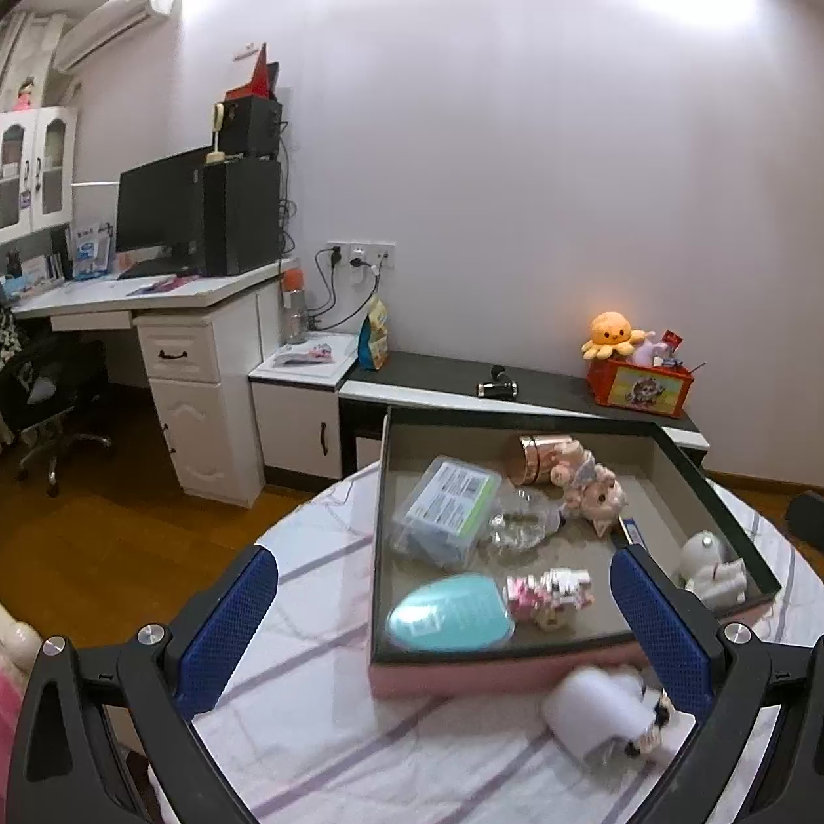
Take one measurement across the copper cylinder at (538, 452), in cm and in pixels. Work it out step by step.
Actual span ≈ 4.3 cm
Opposite edges: (538, 435), (539, 483)
Apparent span = √((539 - 538)² + (483 - 435)²) = 48 px
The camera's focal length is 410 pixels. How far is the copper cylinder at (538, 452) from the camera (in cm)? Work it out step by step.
Distance = focal length · actual span / apparent span = 410 · 4.3 / 48 = 36.7 cm
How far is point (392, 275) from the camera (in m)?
1.325
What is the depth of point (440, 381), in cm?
127.5
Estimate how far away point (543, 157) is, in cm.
105.8
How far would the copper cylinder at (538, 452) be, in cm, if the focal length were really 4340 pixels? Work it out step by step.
Distance = focal length · actual span / apparent span = 4340 · 4.3 / 48 = 388.8 cm
